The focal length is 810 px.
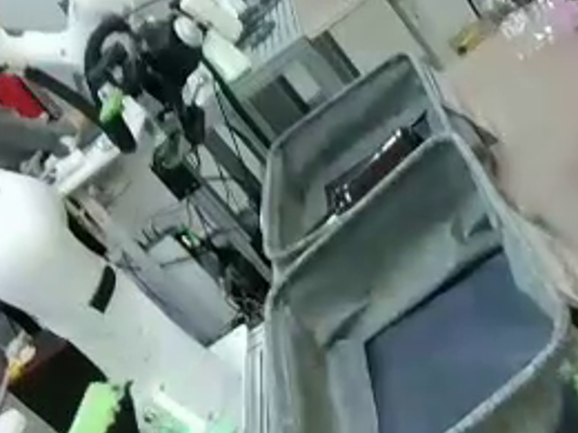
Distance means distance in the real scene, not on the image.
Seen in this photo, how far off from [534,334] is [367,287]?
17.7cm

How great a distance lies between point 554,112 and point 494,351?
1.024 feet

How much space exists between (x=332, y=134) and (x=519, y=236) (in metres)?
0.539

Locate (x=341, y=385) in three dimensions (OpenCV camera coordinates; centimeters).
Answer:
(4.3, 14.1, 65.9)

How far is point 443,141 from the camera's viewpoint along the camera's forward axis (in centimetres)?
62.0

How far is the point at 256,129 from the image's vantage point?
251.3 centimetres

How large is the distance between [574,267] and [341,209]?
1.025 ft

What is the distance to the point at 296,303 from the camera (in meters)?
0.688

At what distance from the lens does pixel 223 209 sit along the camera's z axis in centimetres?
259.5

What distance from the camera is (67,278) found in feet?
3.005

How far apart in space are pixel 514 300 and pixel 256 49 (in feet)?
6.246

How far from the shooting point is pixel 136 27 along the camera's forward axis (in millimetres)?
908

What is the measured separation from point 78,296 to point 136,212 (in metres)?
1.617

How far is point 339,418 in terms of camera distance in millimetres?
624

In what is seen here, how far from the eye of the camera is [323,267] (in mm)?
683

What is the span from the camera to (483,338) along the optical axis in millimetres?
599

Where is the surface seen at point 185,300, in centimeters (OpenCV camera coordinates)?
(-33.4, 27.3, 256.3)

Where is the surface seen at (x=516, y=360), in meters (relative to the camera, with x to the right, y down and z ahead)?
(0.162, 0.105, 0.554)
